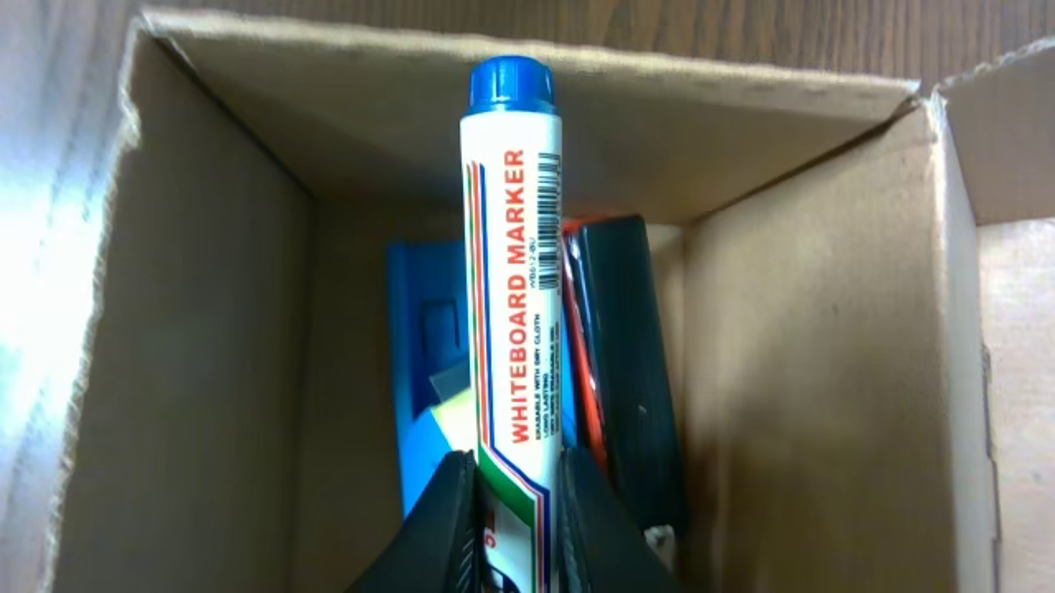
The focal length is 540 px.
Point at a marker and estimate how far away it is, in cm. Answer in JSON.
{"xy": [511, 122], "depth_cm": 7.2}
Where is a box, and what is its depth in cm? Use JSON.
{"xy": [800, 188], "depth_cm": 13.2}
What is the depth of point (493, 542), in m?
0.081
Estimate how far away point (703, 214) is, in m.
0.176
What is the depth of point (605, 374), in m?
0.151
